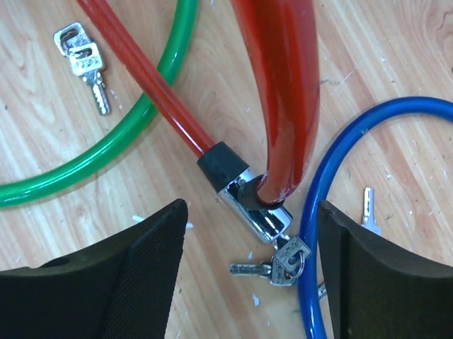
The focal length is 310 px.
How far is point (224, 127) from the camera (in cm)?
19.0
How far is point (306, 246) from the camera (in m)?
0.179
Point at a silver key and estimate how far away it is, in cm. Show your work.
Location: (85, 58)
Edges: (80, 46), (103, 114)
Span in the image = sqrt((103 - 80)**2 + (114 - 46)**2) = 72 px
Physical span ~ 4.1 cm
Distance from the camera = focal length * physical span / span in the image = 310 * 4.1 / 72 = 17.7 cm
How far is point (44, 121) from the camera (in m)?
0.169
